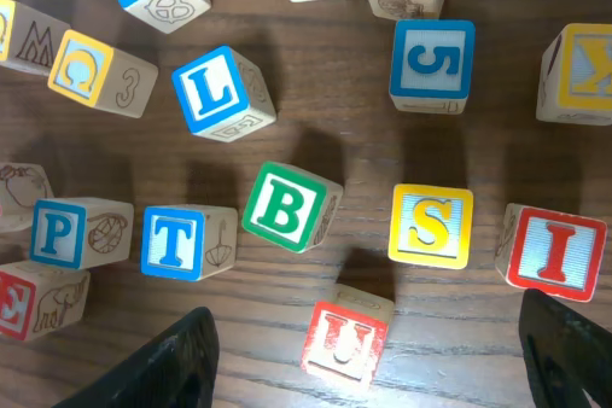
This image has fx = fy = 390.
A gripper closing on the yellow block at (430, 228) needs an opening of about 2.9 centimeters.
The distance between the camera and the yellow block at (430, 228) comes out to 14.9 centimeters.
